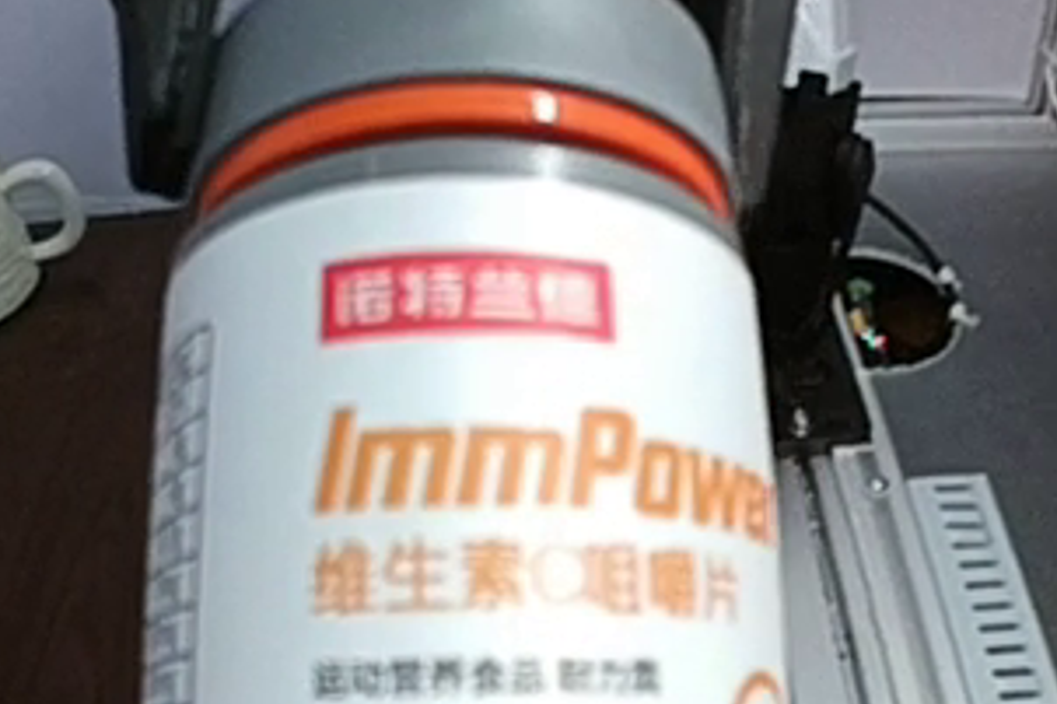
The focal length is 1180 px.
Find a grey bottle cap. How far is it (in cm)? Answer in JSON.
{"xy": [446, 5], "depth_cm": 8.8}
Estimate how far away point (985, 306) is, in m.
0.587
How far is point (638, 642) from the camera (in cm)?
7.5
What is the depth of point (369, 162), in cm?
8.5
